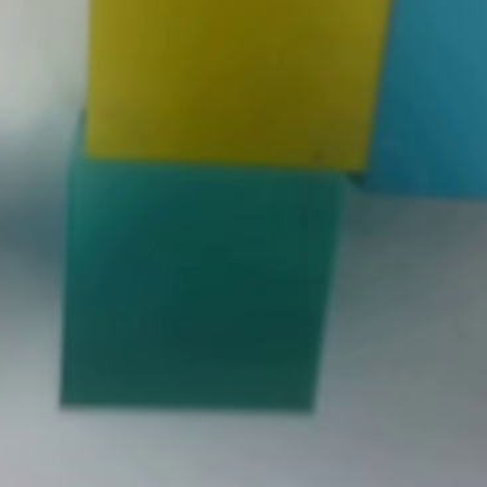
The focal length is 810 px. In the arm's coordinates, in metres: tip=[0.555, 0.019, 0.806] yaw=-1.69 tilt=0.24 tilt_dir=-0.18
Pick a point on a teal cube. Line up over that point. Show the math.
Teal cube: pixel (200, 280)
Spot straight below the gripper: (197, 355)
Offset right in the picture ≈ 0.000 m
Offset up in the picture ≈ 0.012 m
Picture right, in the arm's axes = (cos(yaw), sin(yaw)) = (cos(-1.69), sin(-1.69)) = (-0.119, -0.993)
Picture up, in the arm's axes = (-sin(yaw), cos(yaw)) = (0.993, -0.119)
Move = offset right · picture right + offset up · picture up = 0.000 · (-0.119, -0.993) + 0.012 · (0.993, -0.119) = (0.012, -0.001) m
Target = tip + move = (0.555, 0.019) + (0.012, -0.001) = (0.567, 0.018) m
Length of the move = √(0.012² + (-0.001)²) = 0.012 m
Lined up already (within 0.02 m)? 0.012 < 0.02, so yes
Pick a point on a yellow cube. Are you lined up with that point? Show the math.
Yellow cube: pixel (240, 8)
Spot straight below the gripper: (197, 355)
Offset right in the picture ≈ 0.004 m
Offset up in the picture ≈ 0.052 m
Picture right, in the arm's axes = (cos(yaw), sin(yaw)) = (cos(-1.69), sin(-1.69)) = (-0.119, -0.993)
Picture up, in the arm's axes = (-sin(yaw), cos(yaw)) = (0.993, -0.119)
Move = offset right · picture right + offset up · picture up = 0.004 · (-0.119, -0.993) + 0.052 · (0.993, -0.119) = (0.051, -0.010) m
Target = tip + move = (0.555, 0.019) + (0.051, -0.010) = (0.606, 0.009) m
Length of the move = √(0.051² + (-0.010)²) = 0.052 m
Lined up (within 0.02 m)? 0.052 ≥ 0.02, so no
